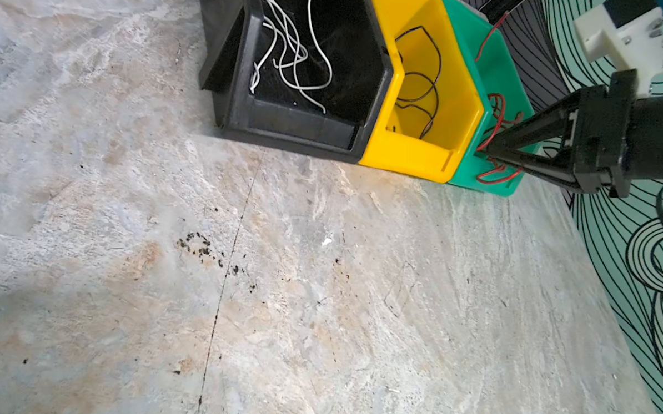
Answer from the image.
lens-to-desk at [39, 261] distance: 16 cm.
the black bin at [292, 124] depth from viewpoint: 27 cm.
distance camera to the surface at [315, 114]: 28 cm.
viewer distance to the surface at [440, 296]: 36 cm.
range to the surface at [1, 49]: 20 cm.
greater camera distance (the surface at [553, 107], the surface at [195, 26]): The surface at [553, 107].
